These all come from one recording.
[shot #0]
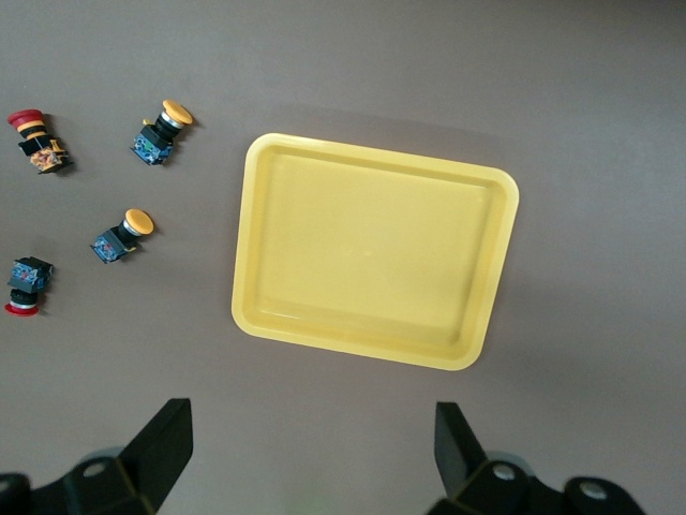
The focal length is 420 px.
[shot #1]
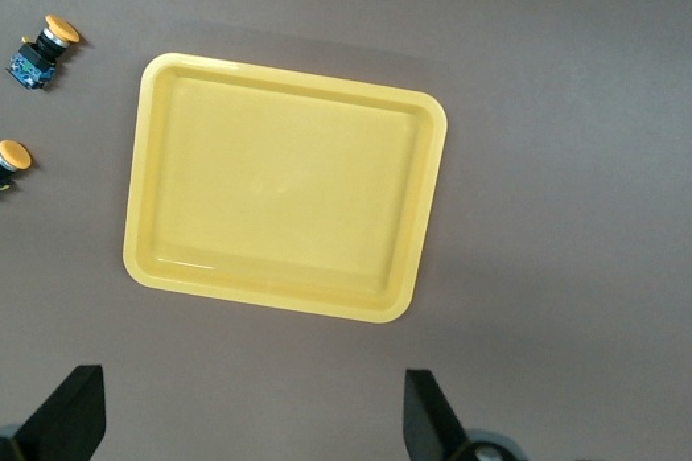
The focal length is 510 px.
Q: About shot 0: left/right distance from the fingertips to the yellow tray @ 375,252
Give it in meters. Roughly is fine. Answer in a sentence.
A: The TCP must translate sideways to align with the yellow tray @ 375,252, by 0.05 meters right.
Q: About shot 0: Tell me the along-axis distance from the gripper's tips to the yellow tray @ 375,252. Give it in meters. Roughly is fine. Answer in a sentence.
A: The forward distance from the fingertips along the approach axis to the yellow tray @ 375,252 is 0.39 meters.
